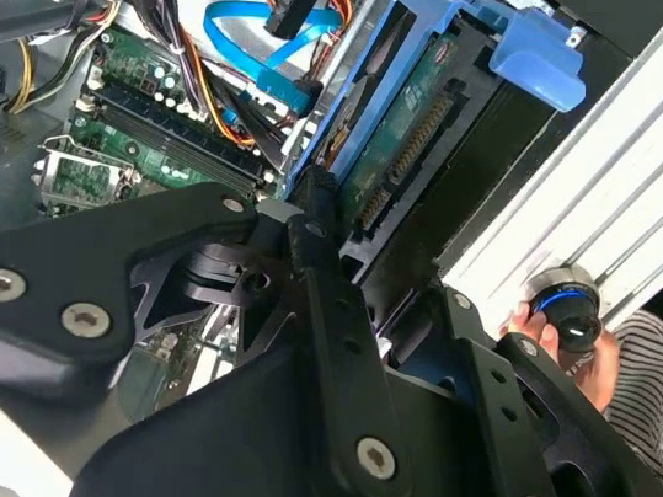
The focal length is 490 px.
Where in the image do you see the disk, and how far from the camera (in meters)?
(420,139), 0.117 meters

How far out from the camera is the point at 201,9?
351 millimetres

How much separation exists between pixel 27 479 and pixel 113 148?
1.223 ft

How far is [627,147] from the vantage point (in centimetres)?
39.7

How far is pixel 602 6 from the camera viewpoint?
188mm

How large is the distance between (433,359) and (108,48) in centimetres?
34.7

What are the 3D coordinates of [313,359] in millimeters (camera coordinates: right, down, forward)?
(-3, 17, 76)

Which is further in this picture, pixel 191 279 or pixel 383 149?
pixel 383 149

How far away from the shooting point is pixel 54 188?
1.311ft

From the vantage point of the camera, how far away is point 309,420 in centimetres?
6.9

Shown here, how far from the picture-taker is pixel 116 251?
0.080 metres

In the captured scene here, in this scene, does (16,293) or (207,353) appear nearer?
(16,293)

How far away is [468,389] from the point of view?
9.0 cm

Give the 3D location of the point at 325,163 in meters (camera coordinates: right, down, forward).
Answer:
(-0.002, -0.029, 0.167)

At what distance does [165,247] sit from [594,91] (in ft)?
0.635

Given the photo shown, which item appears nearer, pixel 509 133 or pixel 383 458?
pixel 383 458

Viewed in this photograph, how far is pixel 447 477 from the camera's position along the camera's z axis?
0.073m
